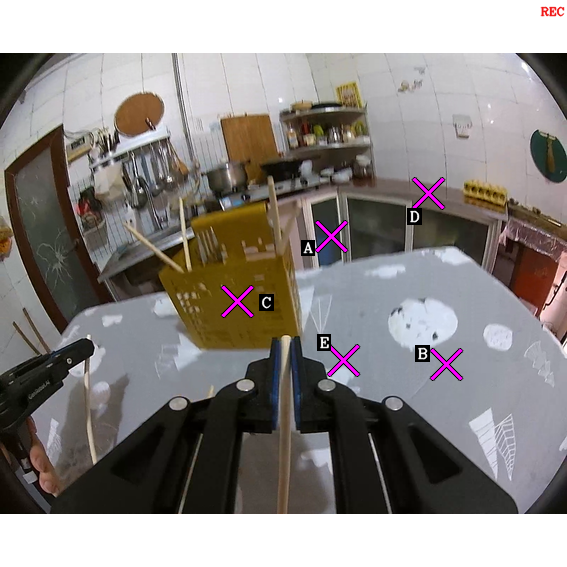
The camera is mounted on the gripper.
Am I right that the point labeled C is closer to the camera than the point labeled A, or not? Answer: yes
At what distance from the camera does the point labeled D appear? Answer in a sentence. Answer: The range from the camera to the point labeled D is 924 millimeters.
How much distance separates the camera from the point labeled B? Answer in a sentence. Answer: The distance between the lens and the point labeled B is 188 millimeters.
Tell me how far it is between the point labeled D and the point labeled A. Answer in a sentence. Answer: Between the point labeled D and the point labeled A, the distance is 744 millimeters.
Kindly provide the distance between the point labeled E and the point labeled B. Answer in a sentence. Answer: Measured in 3D, the distance from the point labeled E to the point labeled B is 128 millimeters.
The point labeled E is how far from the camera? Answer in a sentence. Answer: By my estimate, the point labeled E is 235 millimeters from the camera.
